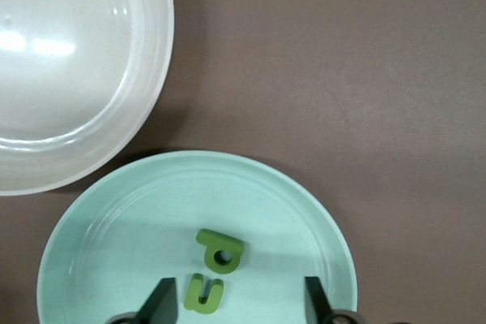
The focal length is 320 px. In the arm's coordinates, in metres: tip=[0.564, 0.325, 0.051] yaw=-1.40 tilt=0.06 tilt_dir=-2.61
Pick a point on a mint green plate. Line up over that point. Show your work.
Mint green plate: pixel (126, 235)
Spot straight below the gripper: (242, 251)
Gap right in the picture ≈ -0.078 m
Gap up in the picture ≈ 0.011 m
Picture right, in the arm's axes = (cos(yaw), sin(yaw)) = (cos(-1.40), sin(-1.40)) = (0.170, -0.985)
Picture up, in the arm's axes = (-sin(yaw), cos(yaw)) = (0.985, 0.170)
Move = gap right · picture right + gap up · picture up = -0.078 · (0.170, -0.985) + 0.011 · (0.985, 0.170) = (-0.002, 0.079) m
Target = tip + move = (0.564, 0.325) + (-0.002, 0.079) = (0.562, 0.404) m
Distance to move = √((-0.002)² + 0.079²) = 0.079 m
Lined up before the move (within 0.02 m)? 0.079 ≥ 0.02, so no
